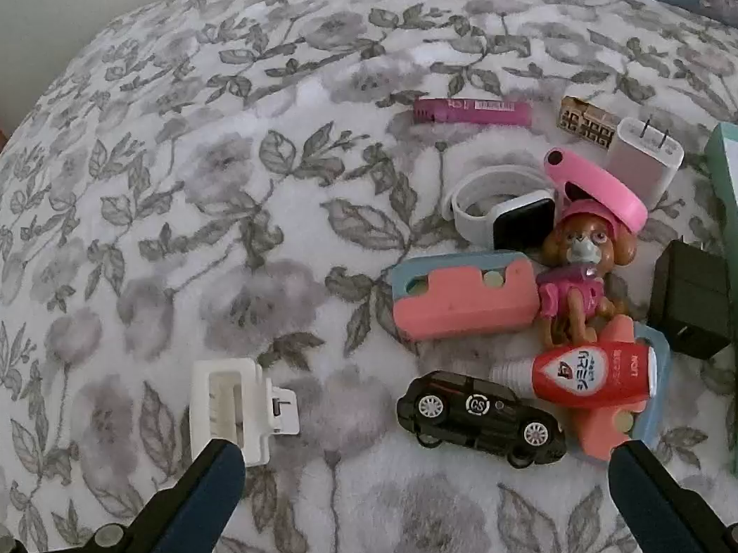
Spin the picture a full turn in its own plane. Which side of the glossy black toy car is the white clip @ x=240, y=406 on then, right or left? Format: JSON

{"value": "left"}

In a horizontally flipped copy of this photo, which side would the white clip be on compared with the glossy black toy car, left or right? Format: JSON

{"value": "right"}

